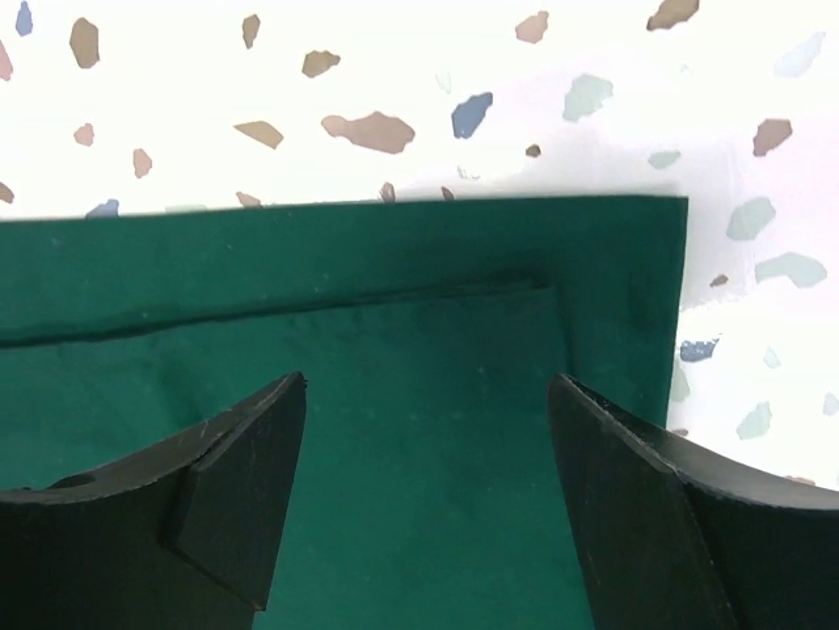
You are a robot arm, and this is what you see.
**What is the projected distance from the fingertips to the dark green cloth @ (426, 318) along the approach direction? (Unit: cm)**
3.8

